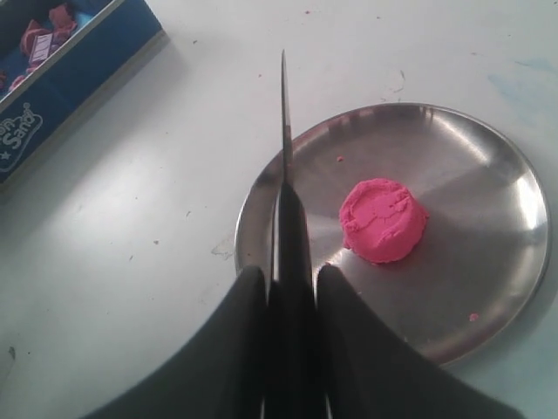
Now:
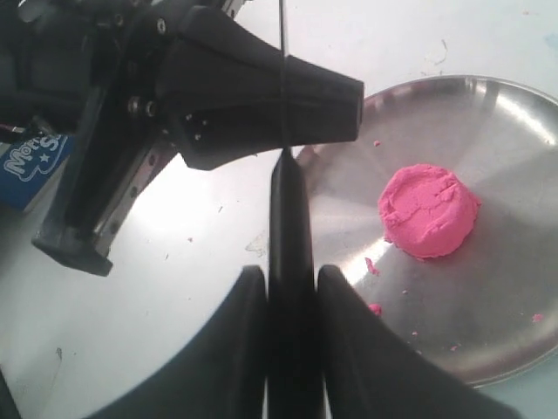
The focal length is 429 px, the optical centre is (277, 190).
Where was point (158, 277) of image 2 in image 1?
[121, 277]
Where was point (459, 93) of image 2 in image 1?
[414, 118]
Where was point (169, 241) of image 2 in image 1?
[134, 243]
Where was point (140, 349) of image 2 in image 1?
[99, 348]
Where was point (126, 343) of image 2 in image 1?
[85, 342]
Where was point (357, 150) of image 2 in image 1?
[322, 164]
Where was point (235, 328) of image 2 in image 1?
on the gripper
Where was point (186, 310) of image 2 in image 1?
[148, 310]
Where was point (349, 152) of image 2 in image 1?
[313, 165]
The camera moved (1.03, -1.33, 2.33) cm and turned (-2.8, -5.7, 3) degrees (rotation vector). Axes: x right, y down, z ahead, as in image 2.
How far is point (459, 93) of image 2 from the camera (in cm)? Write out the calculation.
Match in image 1: (414, 118)
Lens distortion: small
Without the rotation = (414, 118) rotated by (2.8, 5.7, -3) degrees = (460, 84)
Parallax in y = 84 - 93 = -9 px, too small to triangulate
Depth: about 38.8 cm
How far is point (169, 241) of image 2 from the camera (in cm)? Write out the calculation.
Match in image 1: (134, 243)
Lens distortion: small
Without the rotation = (134, 243) rotated by (2.8, 5.7, -3) degrees = (183, 227)
Parallax in x = 183 - 169 = 14 px
Pixels from centre = 183 - 277 = -94 px
Depth = (focal length * move right - pixels from centre * move ahead) / parallax = (429 * 1.03 - (-94) * 2.33) / 14 = (441.87 - (-219.02)) / 14 = 660.89 / 14 = 47.2 cm
